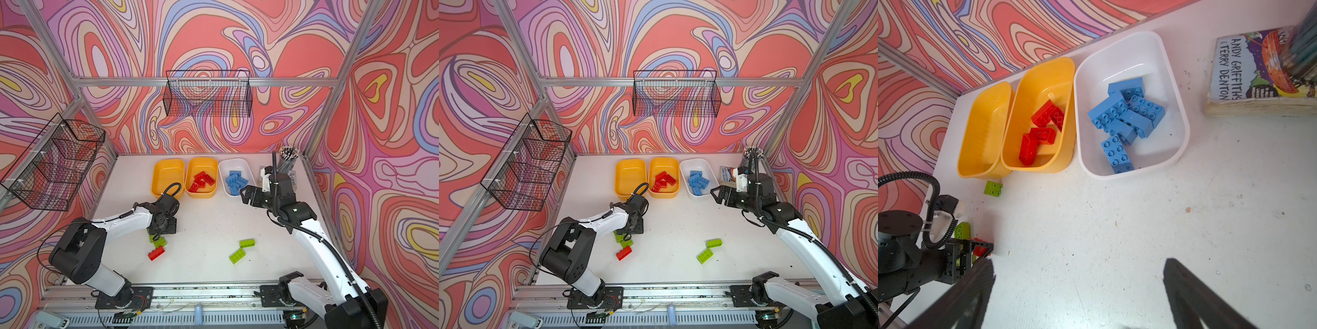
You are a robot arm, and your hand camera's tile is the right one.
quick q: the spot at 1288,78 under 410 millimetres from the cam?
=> yep
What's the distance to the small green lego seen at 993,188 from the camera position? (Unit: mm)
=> ~423 millimetres
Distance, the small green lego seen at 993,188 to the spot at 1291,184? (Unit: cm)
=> ~52.0 centimetres
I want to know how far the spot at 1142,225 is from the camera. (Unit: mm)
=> ~302 millimetres
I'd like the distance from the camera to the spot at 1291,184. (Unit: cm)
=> ~25.7 centimetres
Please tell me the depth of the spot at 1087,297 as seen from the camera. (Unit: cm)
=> ~30.0 centimetres
